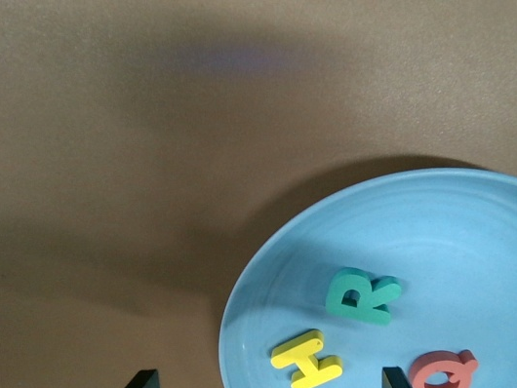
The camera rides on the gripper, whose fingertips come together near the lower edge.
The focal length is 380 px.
1. At what distance from the camera does the blue plate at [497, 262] appear?
(A) 31 centimeters (B) 18 centimeters
(B) 18 centimeters
2. Looking at this wrist-camera photo, should the end effector go up or down to be pointed right at the blue plate?
(A) down (B) up
(B) up
3. Left or right of the claw is the blue plate?
(A) left (B) right
(B) right
